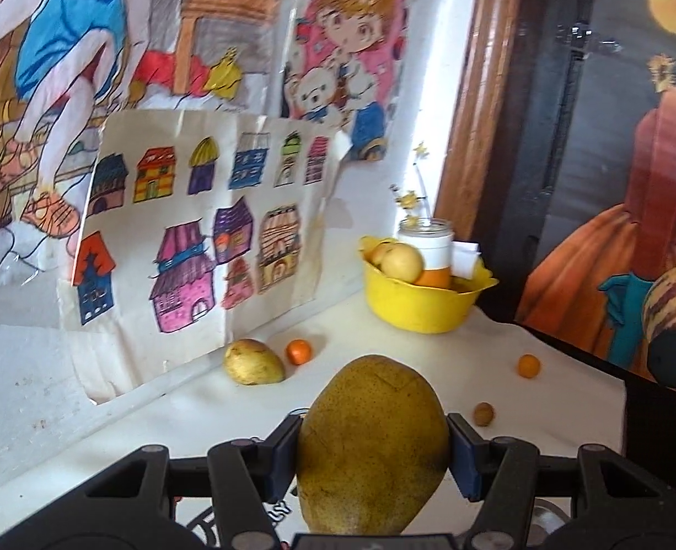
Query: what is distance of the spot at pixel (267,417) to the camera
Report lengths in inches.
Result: 16.1
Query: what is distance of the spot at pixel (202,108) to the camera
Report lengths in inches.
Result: 13.5
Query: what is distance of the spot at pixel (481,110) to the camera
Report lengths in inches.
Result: 23.6
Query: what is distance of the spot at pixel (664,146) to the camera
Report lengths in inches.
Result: 23.3
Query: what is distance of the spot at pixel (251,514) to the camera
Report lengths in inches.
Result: 2.6
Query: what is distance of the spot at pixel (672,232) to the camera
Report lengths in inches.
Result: 24.4
